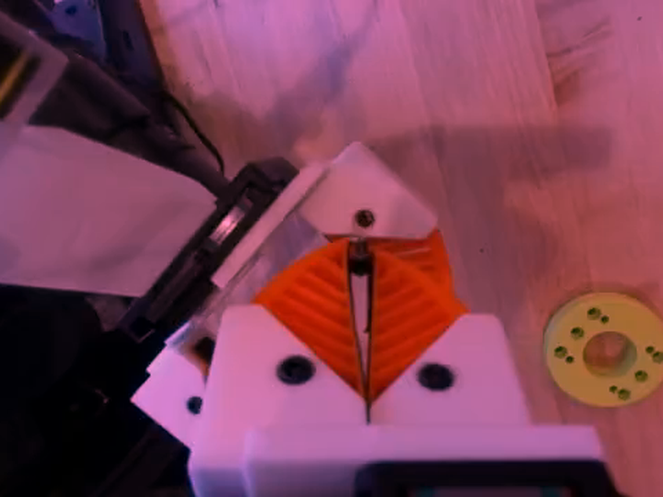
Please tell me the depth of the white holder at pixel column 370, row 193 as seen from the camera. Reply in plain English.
The z-distance from the camera to the white holder at pixel column 370, row 193 is 0.217 meters.
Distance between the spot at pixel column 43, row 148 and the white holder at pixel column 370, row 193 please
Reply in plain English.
A string stretched from the spot at pixel column 43, row 148 to the white holder at pixel column 370, row 193 would measure 0.121 meters.
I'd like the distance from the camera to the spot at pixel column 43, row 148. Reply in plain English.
The camera sees the spot at pixel column 43, row 148 at a depth of 0.153 meters.
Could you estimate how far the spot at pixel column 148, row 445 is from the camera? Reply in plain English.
Relative to the camera, the spot at pixel column 148, row 445 sits at a depth of 0.346 meters.
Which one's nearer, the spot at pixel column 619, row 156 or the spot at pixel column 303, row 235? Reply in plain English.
Of the spot at pixel column 619, row 156 and the spot at pixel column 303, row 235, the camera is closer to the spot at pixel column 619, row 156.
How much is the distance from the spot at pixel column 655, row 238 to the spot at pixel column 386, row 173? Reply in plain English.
Between the spot at pixel column 655, row 238 and the spot at pixel column 386, row 173, the distance is 0.262 meters.
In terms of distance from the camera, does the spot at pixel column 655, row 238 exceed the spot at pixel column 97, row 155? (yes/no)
yes
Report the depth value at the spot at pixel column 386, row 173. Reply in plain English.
The depth of the spot at pixel column 386, row 173 is 0.216 meters.
